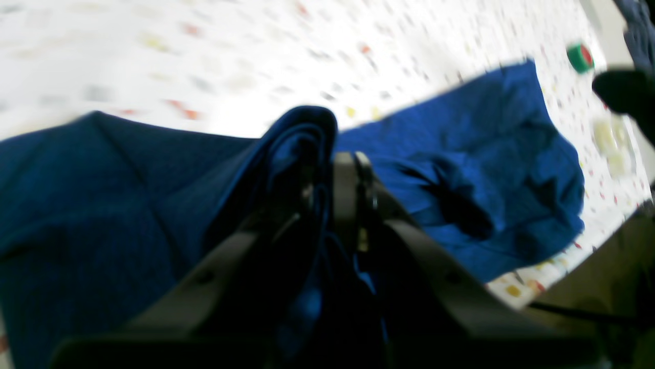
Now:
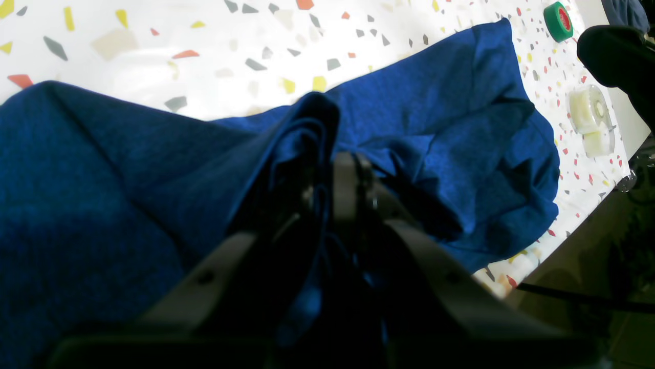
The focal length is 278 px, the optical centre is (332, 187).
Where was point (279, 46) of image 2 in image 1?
[344, 82]
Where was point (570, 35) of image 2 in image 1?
[592, 67]
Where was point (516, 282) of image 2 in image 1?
[544, 287]
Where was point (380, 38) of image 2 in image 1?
[422, 75]
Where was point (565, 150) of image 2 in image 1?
[590, 172]
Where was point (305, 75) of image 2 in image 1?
[364, 104]
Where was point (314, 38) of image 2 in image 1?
[371, 75]
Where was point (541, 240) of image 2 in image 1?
[568, 252]
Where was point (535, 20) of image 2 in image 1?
[557, 54]
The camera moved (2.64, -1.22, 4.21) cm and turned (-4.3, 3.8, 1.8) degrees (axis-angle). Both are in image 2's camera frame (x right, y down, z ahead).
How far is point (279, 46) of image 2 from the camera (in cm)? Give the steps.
In image 1: (344, 82)
Lens distortion: small
With the camera's turn undone = (344, 82) rotated by (4.3, -3.8, -1.8) degrees = (322, 57)
Disparity in x = 322 - 279 = 43 px
Pixels from centre = 322 - 332 = -10 px
Depth = (focal length · move right - pixels from centre · move ahead) / disparity = (278 · 2.64 - (-10) · 4.21) / 43 = (733.92 - (-42.1)) / 43 = 776.02 / 43 = 18.0 cm
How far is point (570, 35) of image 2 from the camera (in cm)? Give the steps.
In image 1: (592, 67)
Lens distortion: small
With the camera's turn undone = (592, 67) rotated by (4.3, -3.8, -1.8) degrees = (564, 41)
Disparity in x = 564 - 570 = -6 px, too small to triangulate
Estimated depth ≈ 38.7 cm
